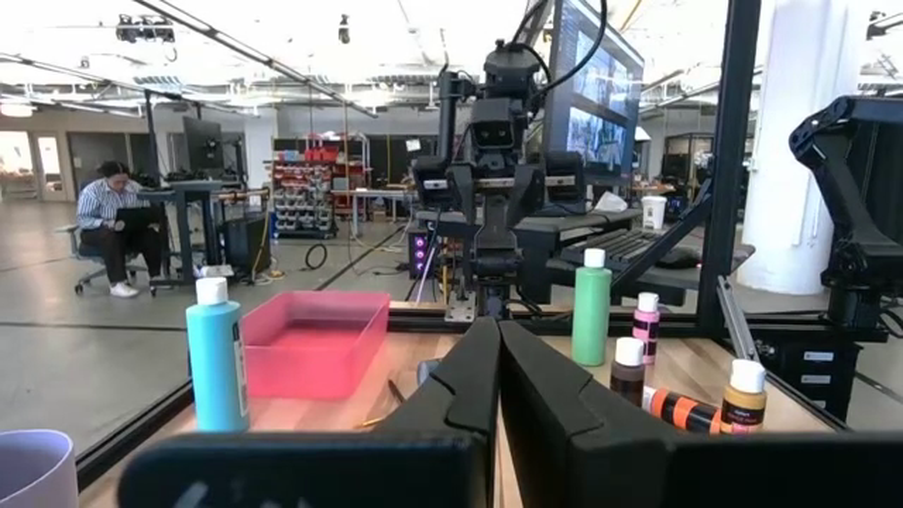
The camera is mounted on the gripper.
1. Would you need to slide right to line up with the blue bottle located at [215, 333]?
no
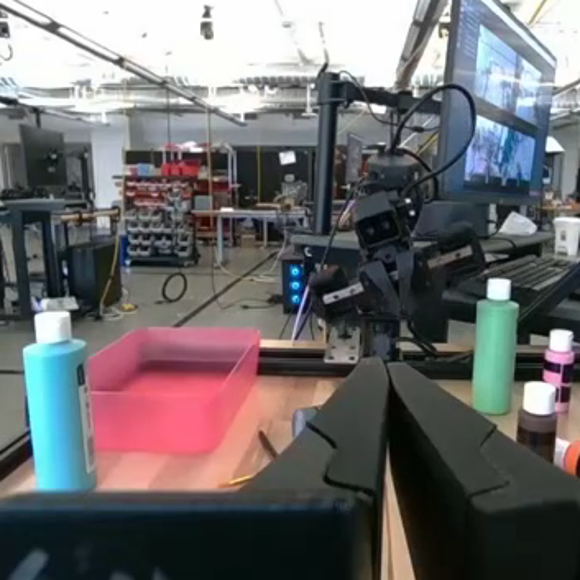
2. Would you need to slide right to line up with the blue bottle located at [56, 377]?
no
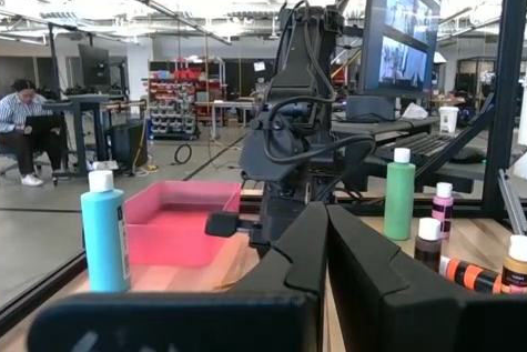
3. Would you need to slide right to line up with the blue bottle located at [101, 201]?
no
